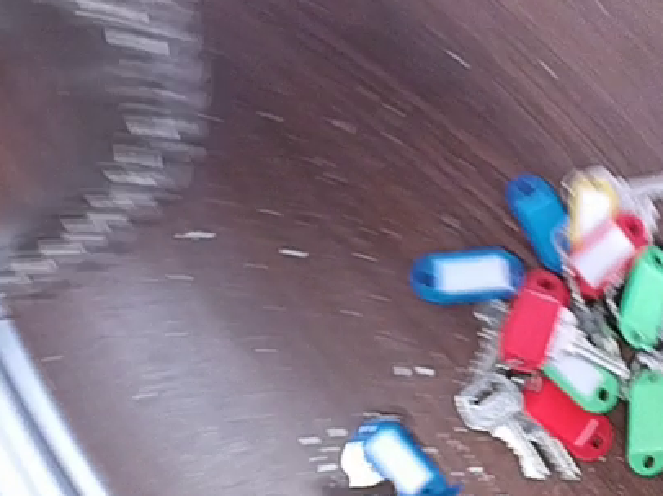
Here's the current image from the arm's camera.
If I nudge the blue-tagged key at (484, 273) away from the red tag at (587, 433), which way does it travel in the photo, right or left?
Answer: left
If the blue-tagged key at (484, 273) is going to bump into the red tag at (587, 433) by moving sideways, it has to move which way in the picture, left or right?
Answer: right
